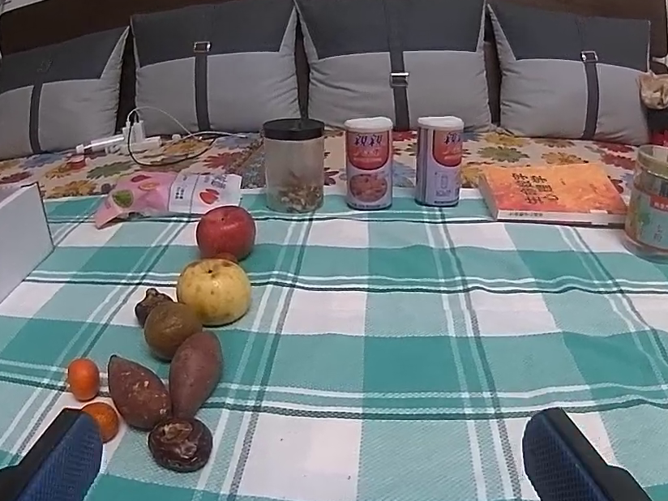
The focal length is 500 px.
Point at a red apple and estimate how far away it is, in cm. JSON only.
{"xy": [224, 233], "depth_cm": 53.9}
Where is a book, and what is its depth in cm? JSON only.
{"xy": [554, 192], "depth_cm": 64.4}
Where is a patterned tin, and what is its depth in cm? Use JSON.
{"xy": [663, 201], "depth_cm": 47.9}
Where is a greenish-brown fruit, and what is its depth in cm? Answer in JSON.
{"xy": [172, 331], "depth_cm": 39.2}
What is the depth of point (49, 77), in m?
1.468
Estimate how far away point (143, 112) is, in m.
1.477
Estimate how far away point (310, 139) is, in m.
0.648
